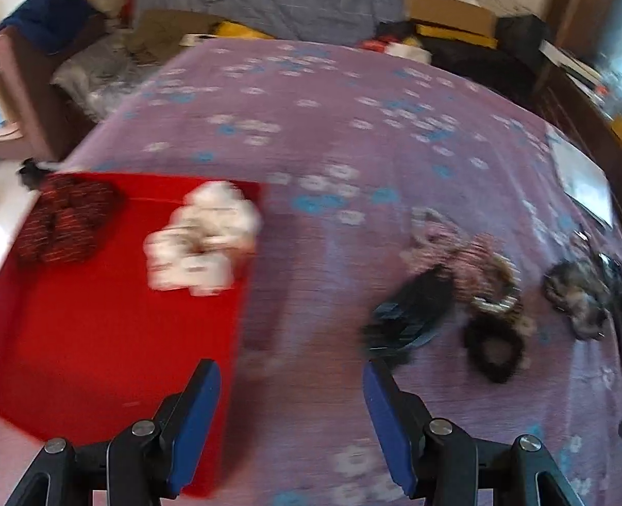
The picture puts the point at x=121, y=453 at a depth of 6.0 cm.
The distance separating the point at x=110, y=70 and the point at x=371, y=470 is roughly 170.2 cm.
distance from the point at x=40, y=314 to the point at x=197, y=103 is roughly 32.6 cm
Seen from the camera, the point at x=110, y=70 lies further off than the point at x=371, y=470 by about 92.7 cm.
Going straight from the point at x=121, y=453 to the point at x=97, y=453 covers 1.3 cm.
